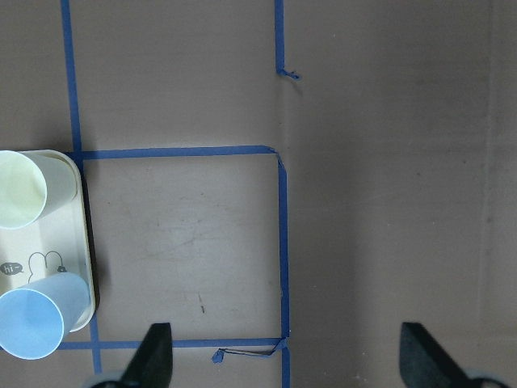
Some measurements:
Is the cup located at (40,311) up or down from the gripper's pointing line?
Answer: down
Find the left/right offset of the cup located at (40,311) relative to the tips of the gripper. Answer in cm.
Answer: 27.3 centimetres left
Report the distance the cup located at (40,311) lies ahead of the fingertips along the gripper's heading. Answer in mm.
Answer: 267 millimetres
